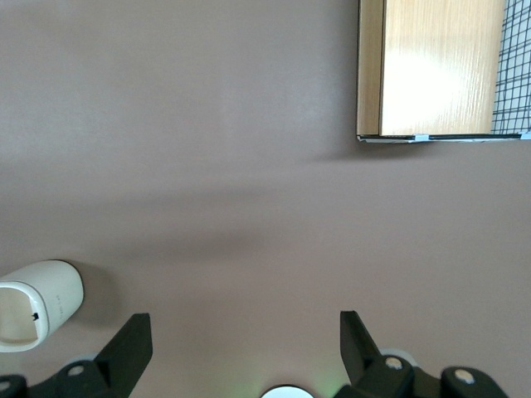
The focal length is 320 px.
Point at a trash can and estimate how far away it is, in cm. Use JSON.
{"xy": [41, 294], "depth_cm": 56.1}
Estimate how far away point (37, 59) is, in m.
0.60
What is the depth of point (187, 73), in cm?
60.2
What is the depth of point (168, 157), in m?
0.63
